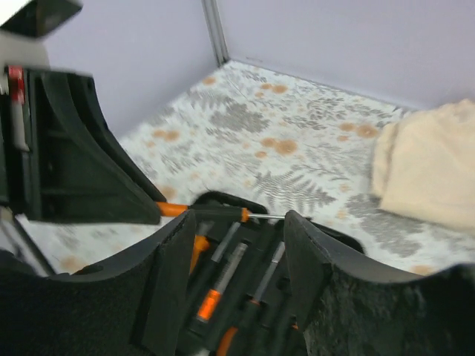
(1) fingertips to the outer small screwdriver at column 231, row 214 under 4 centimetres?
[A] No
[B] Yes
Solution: [A]
